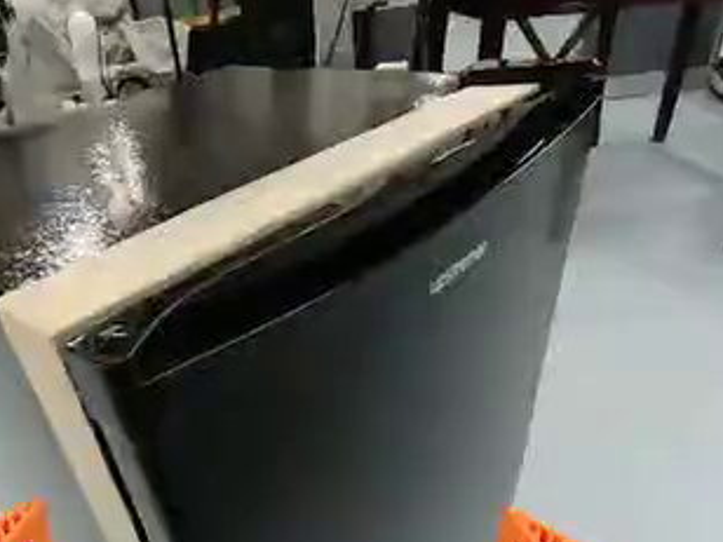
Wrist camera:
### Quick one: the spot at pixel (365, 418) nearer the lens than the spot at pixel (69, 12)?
yes

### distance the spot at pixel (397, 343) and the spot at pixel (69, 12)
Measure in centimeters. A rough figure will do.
242

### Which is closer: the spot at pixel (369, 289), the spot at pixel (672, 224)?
spot at pixel (369, 289)

